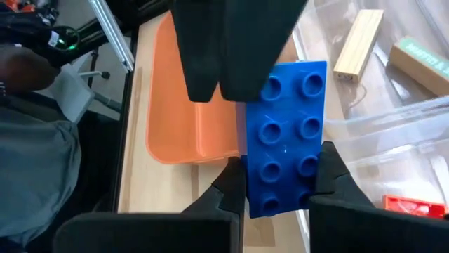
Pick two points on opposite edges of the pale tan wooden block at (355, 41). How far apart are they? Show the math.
Actual size: about 2.6 cm
Edges: (346, 38), (371, 48)
Apparent size = sqrt((371 - 346)^2 + (48 - 38)^2) = 27 px
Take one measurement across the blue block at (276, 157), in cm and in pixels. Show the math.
Actual size: about 5.9 cm
Edges: (273, 214), (283, 63)
Apparent size = sqrt((283 - 273)^2 + (214 - 63)^2) = 151 px
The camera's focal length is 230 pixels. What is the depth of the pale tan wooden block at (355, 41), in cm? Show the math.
Distance from the camera = focal length * actual size / apparent size = 230 * 2.6 / 27 = 22.1 cm
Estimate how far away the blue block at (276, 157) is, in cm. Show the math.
Distance from the camera = focal length * actual size / apparent size = 230 * 5.9 / 151 = 9.0 cm
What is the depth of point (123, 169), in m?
0.35
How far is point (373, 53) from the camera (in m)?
0.24
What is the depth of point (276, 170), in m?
0.09
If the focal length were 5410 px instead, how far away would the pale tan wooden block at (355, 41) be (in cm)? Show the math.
Distance from the camera = focal length * actual size / apparent size = 5410 * 2.6 / 27 = 521.0 cm
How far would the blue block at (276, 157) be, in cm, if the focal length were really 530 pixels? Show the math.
Distance from the camera = focal length * actual size / apparent size = 530 * 5.9 / 151 = 20.7 cm
